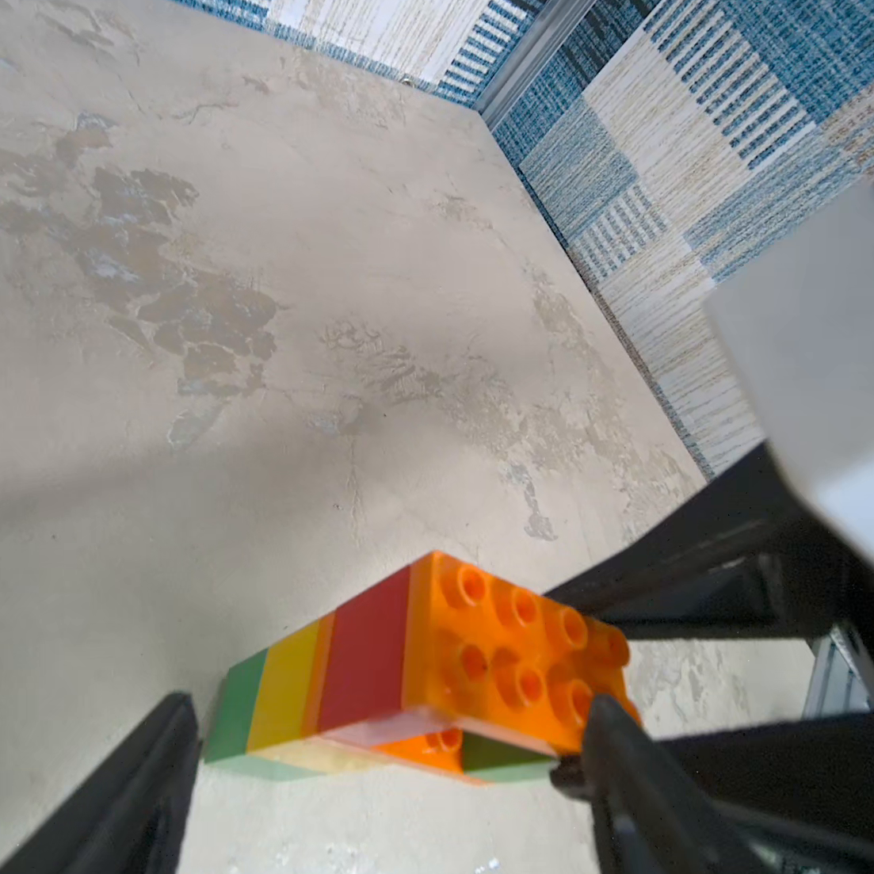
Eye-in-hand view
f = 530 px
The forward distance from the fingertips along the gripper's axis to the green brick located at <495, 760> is 2.5 cm.
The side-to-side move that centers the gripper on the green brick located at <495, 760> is 2.7 cm right.
